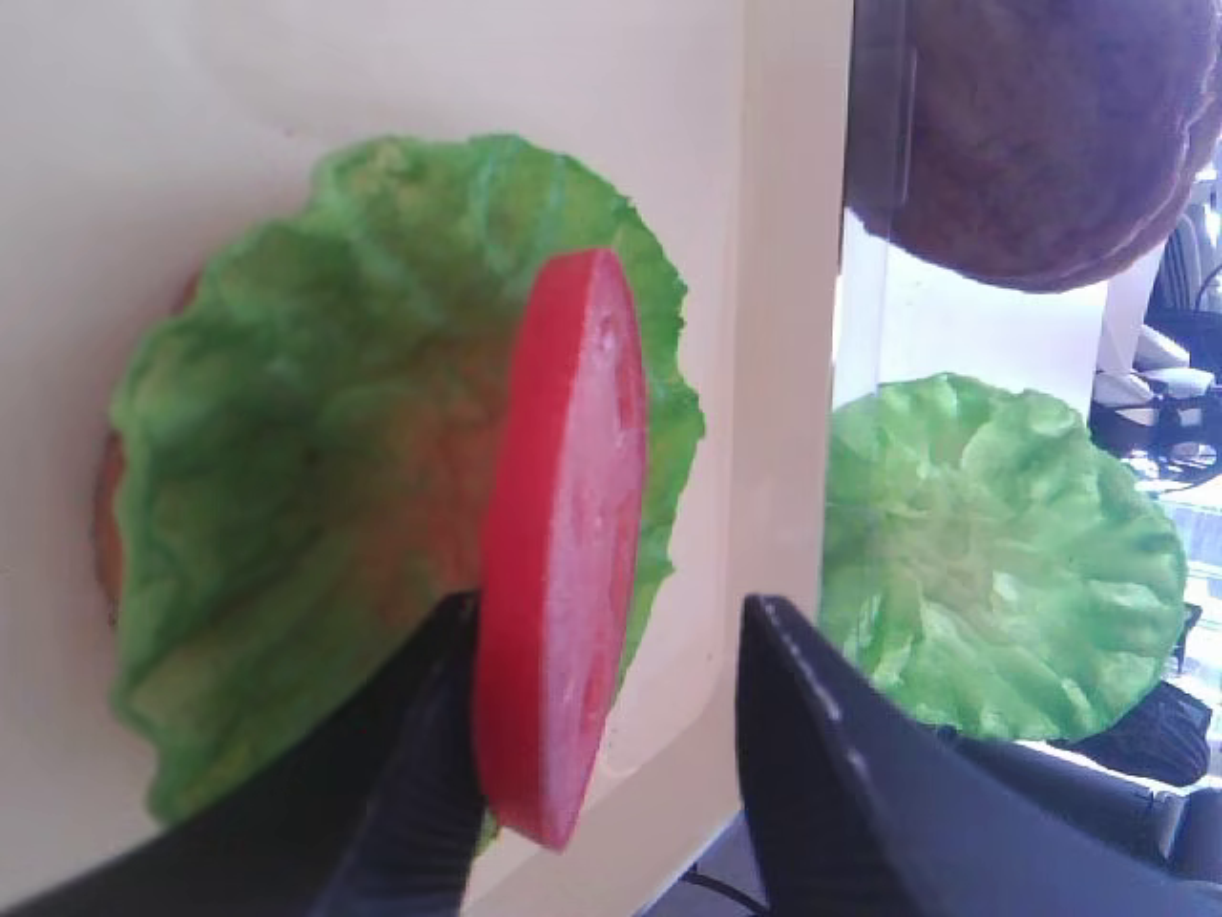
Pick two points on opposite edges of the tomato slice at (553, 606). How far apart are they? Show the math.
Real size ~ 6.9 cm
Edge pixels: (530, 839), (589, 250)
Size in pixels = sqrt((589 - 530)**2 + (839 - 250)**2) = 592 px
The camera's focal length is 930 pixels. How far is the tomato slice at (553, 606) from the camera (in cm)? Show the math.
Depth = focal length * real size / size in pixels = 930 * 6.9 / 592 = 10.8 cm
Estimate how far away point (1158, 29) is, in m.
0.20
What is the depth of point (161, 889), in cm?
6.0
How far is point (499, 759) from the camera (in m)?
0.10
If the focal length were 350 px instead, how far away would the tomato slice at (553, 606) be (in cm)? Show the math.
Depth = focal length * real size / size in pixels = 350 * 6.9 / 592 = 4.1 cm
